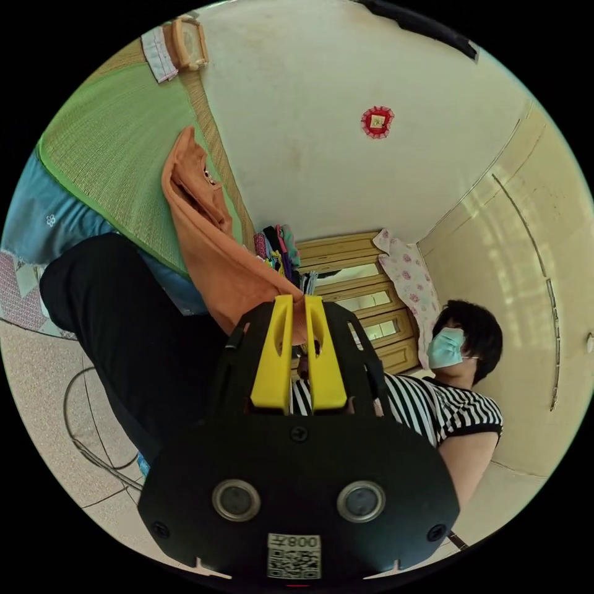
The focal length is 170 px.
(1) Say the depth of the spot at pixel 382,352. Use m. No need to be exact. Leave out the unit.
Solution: 2.0
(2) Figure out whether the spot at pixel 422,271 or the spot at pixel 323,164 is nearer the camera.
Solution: spot at pixel 323,164
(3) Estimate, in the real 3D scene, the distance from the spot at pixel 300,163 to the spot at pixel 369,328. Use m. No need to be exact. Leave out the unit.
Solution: 2.0
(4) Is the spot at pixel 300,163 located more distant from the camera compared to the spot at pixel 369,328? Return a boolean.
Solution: false
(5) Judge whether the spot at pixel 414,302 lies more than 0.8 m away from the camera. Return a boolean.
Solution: true
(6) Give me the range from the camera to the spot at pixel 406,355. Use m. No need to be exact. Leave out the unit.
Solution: 2.0
